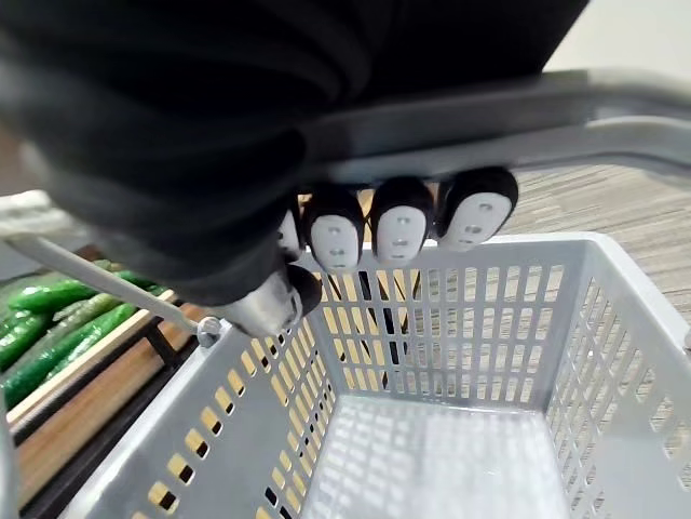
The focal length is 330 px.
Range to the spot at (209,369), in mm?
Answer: 198 mm
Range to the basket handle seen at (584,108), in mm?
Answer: 59 mm
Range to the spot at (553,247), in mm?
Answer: 235 mm
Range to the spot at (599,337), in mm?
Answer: 206 mm
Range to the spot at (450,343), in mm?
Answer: 305 mm
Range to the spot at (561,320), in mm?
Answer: 246 mm
